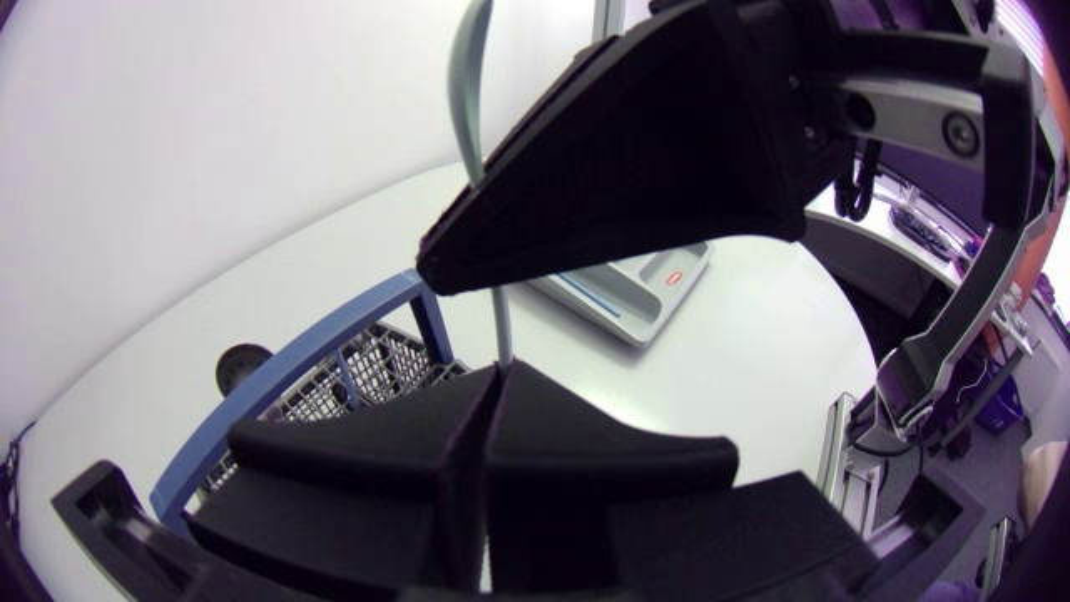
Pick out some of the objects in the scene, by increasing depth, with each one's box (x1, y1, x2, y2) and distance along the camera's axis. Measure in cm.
- black round object: [216, 343, 273, 396]; 15.5 cm
- gray cutlery tray: [528, 242, 714, 348]; 49.4 cm

